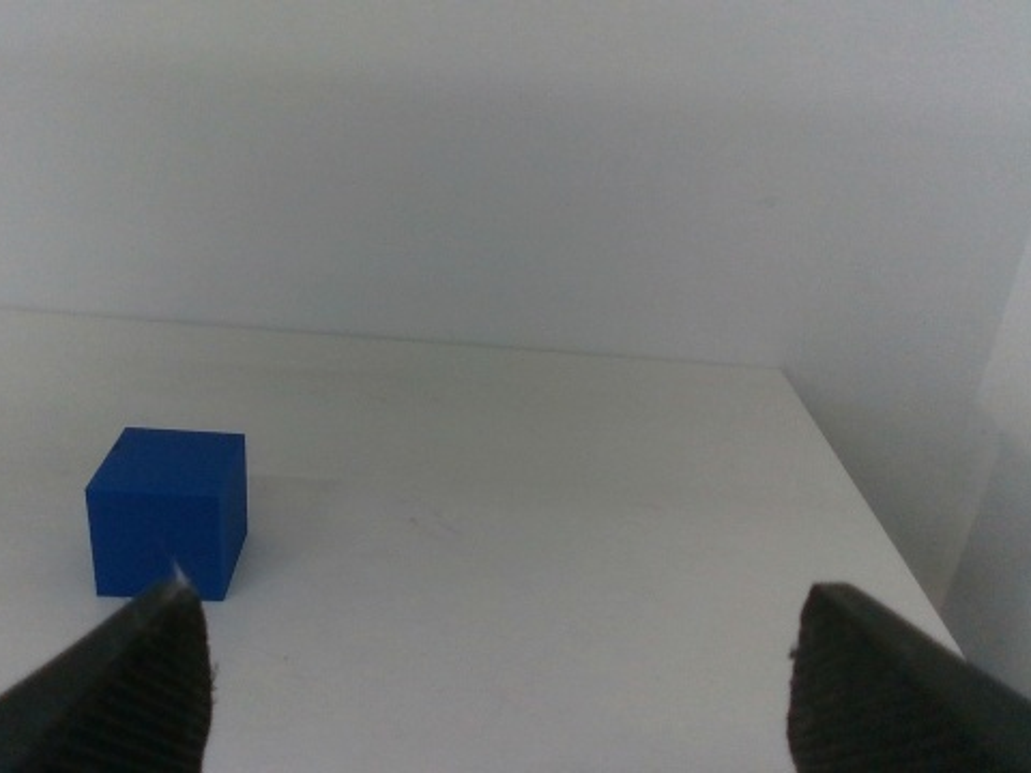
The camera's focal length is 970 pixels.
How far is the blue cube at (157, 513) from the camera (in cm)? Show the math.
Real size ≈ 6.5 cm
Opposite edges: (86, 510), (246, 517)
Size in the image = sqrt((246 - 86)^2 + (517 - 510)^2) = 160 px
Depth = focal length * real size / size in the image = 970 * 6.5 / 160 = 39.4 cm
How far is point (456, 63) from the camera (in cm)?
58.0
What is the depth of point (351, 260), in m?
0.636
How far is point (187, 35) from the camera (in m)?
0.580
